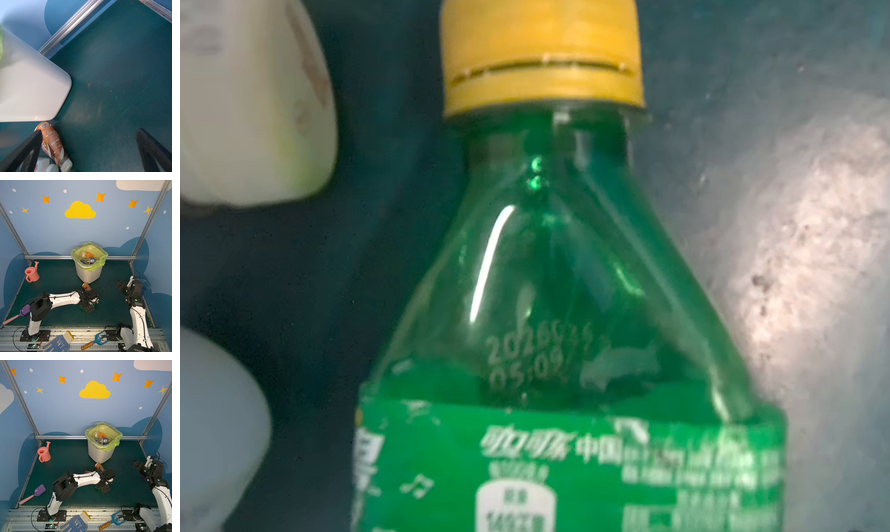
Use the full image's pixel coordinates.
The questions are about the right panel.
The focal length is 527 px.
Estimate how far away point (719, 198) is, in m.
0.11
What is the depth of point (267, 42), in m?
0.07
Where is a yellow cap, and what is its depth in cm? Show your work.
Location: (541, 33)
Endpoints: (440, 40), (639, 33)
Span in pixels = sqrt((639 - 440)^2 + (40 - 33)^2) = 199 px
Actual span ≈ 3.2 cm
Distance = focal length * actual span / span in pixels = 527 * 3.2 / 199 = 8.5 cm
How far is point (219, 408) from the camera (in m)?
0.08
